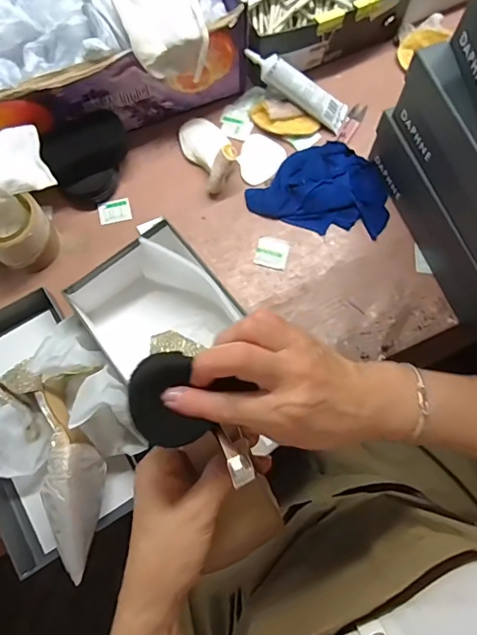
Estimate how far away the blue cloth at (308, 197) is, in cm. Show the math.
Edge pixels: (246, 190), (380, 234)
Physical span ≈ 20.5 cm
Apparent span = √((380 − 246)² + (234 − 190)²) = 141 px
Focal length ≈ 450 px
Distance = focal length × physical span ÷ apparent span = 450 × 20.5 ÷ 141 = 65.4 cm
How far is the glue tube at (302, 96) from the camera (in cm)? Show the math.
Edge pixels: (244, 49), (343, 121)
Physical span ≈ 18.0 cm
Apparent span = √((343 − 244)² + (121 − 49)²) = 122 px
Distance = focal length × physical span ÷ apparent span = 450 × 18.0 ÷ 122 = 66.4 cm
